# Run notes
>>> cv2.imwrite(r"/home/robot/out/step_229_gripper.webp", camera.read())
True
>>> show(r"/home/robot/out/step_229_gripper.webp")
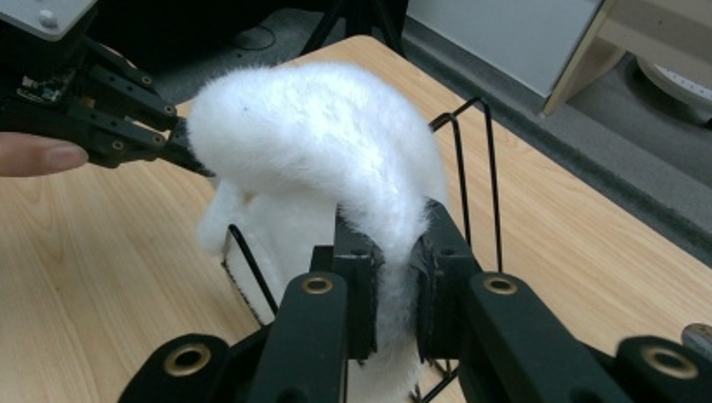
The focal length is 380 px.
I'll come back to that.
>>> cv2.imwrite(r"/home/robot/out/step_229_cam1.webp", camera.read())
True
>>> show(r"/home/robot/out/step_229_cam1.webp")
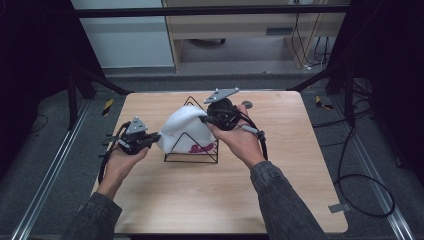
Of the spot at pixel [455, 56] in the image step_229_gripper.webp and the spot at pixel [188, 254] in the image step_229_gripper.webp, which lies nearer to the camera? spot at pixel [188, 254] in the image step_229_gripper.webp
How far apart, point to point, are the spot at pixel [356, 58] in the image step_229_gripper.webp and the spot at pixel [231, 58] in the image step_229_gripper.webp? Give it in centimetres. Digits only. 120
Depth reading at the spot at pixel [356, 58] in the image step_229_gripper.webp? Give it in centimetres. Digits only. 54
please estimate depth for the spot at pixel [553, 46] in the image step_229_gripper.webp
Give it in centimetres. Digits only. 126
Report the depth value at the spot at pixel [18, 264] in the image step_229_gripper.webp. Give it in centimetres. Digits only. 32
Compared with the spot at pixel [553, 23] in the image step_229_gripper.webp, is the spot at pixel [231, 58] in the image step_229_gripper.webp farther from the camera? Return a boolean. True
